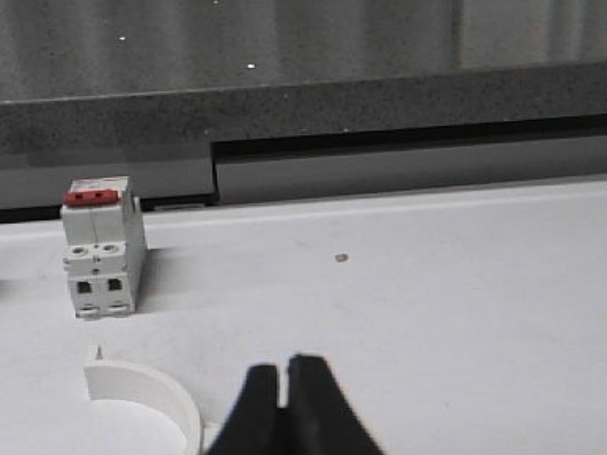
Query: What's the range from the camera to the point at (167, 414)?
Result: 389 mm
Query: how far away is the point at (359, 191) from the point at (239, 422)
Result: 515 mm
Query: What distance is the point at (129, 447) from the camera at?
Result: 372 mm
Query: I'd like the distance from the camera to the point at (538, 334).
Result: 434 mm
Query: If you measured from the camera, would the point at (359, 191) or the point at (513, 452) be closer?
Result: The point at (513, 452)
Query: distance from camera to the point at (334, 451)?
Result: 87 mm
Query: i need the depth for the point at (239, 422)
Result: 94 mm
